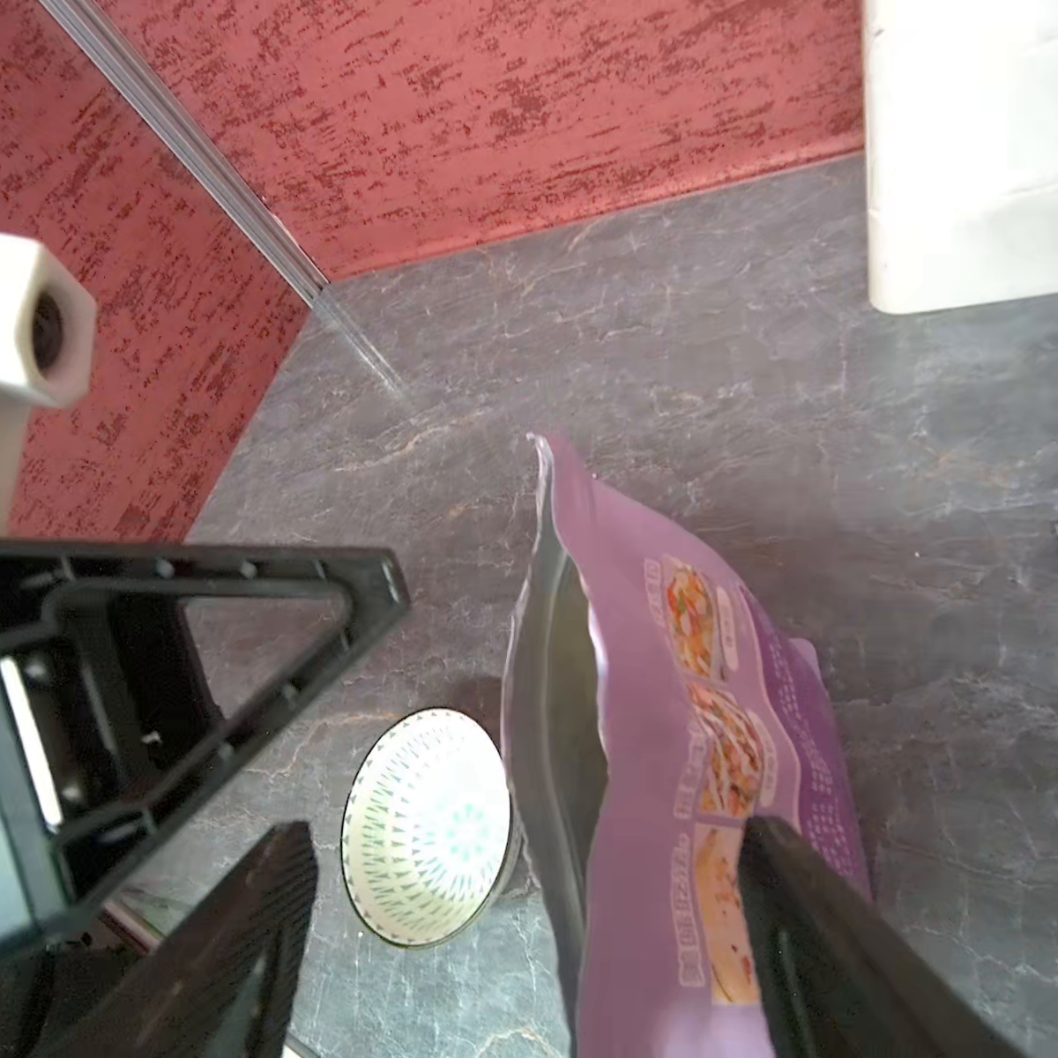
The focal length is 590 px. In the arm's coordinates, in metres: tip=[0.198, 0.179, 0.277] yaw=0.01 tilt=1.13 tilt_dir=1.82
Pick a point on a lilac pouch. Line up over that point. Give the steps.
Lilac pouch: pixel (630, 835)
Going straight down, the gripper lands at: (630, 888)
Error right in the image: about 0.001 m
Error up in the image: about 0.010 m
Image right, in the arm's axes = (cos(yaw), sin(yaw)) = (cos(0.01), sin(0.01)) = (1.000, 0.010)
Image up, in the arm's axes = (-sin(yaw), cos(yaw)) = (-0.010, 1.000)
Move = error right * image right + error up * image up = 0.001 * (1.000, 0.010) + 0.010 * (-0.010, 1.000) = (0.001, 0.010) m
New position = tip + move = (0.198, 0.179) + (0.001, 0.010) = (0.199, 0.189) m
Length of the move = sqrt(0.001^2 + 0.010^2) = 0.010 m
Lined up already (within 0.02 m)? 0.010 < 0.02, so yes
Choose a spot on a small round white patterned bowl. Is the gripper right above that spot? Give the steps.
Small round white patterned bowl: pixel (431, 843)
Going straight down, the gripper lands at: (630, 888)
Error right in the image: about -0.194 m
Error up in the image: about 0.044 m
Image right, in the arm's axes = (cos(yaw), sin(yaw)) = (cos(0.01), sin(0.01)) = (1.000, 0.010)
Image up, in the arm's axes = (-sin(yaw), cos(yaw)) = (-0.010, 1.000)
Move = error right * image right + error up * image up = -0.194 * (1.000, 0.010) + 0.044 * (-0.010, 1.000) = (-0.194, 0.042) m
New position = tip + move = (0.198, 0.179) + (-0.194, 0.042) = (0.004, 0.221) m
Length of the move = sqrt((-0.194)^2 + 0.042^2) = 0.198 m
Lined up (within 0.02 m)? 0.198 >= 0.02, so no
